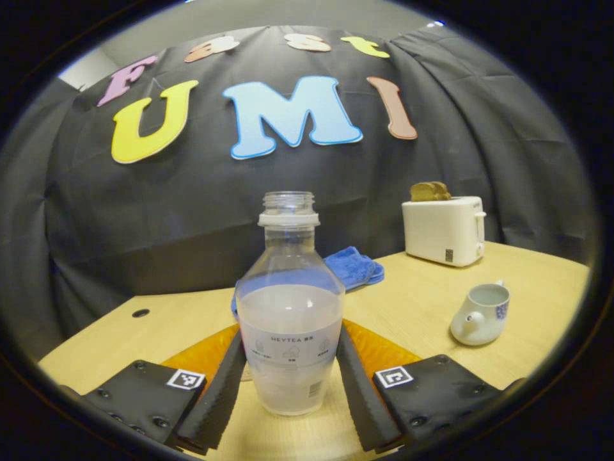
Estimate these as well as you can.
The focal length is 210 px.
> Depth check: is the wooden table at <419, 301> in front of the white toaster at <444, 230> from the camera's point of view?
Yes.
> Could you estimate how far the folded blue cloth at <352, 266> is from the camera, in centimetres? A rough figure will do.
49
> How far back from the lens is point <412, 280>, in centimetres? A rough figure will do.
41
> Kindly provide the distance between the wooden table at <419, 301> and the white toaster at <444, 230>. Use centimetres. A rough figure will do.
20
